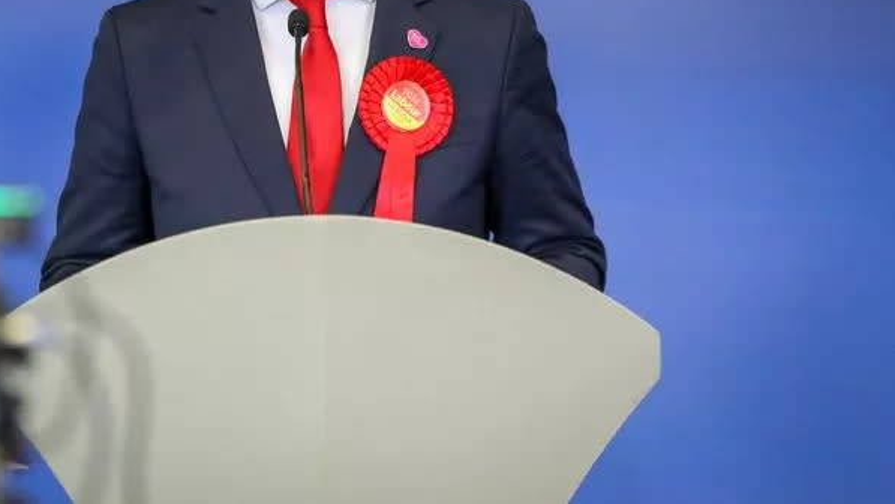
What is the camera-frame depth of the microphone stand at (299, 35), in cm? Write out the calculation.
Opposite edges: (299, 8), (303, 212)
Real size across the line of sight: about 19.4 cm
Apparent size = sqrt((303 - 299)^2 + (212 - 8)^2) = 204 px
Focal length: about 7690 px
Distance from the camera = focal length * real size / apparent size = 7690 * 19.4 / 204 = 731.3 cm
